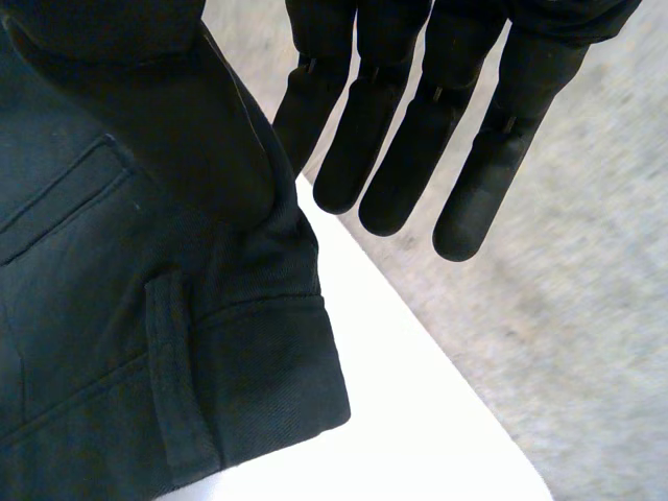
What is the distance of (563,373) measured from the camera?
0.578 metres

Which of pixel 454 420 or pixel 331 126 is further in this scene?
pixel 331 126

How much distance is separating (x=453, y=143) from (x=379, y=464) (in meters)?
0.433

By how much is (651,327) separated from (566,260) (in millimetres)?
128

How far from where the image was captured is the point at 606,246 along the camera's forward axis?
0.525 m

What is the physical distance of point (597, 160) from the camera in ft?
1.686

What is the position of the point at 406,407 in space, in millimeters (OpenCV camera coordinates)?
(92, 195, 498)

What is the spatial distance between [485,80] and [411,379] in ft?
1.369

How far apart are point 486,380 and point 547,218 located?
262 mm

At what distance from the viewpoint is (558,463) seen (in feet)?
1.975

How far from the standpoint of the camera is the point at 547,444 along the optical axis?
60.5 cm

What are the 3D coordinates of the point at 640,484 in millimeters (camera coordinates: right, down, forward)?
(421, 323, 554)

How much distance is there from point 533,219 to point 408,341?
0.246m

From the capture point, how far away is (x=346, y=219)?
27.70 inches

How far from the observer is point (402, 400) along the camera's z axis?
50.2 cm

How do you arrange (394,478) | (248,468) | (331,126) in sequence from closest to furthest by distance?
1. (248,468)
2. (394,478)
3. (331,126)

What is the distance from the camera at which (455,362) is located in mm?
652

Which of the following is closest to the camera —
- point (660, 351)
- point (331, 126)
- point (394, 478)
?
point (394, 478)

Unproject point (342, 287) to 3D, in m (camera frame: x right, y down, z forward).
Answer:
(0.017, 0.056, 0.576)

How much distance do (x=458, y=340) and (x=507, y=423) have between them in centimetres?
14.4

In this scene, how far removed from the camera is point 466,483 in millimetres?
483

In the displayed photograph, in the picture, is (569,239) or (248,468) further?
(569,239)

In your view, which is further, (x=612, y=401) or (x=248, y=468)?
(x=612, y=401)
